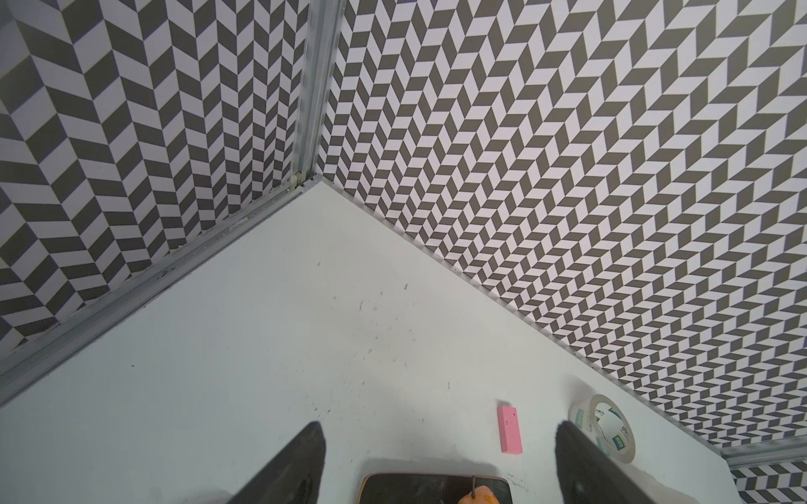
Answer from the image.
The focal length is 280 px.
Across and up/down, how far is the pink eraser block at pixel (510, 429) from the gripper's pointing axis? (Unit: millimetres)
right 122 mm, down 306 mm
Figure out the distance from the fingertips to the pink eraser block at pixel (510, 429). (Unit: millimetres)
399 mm
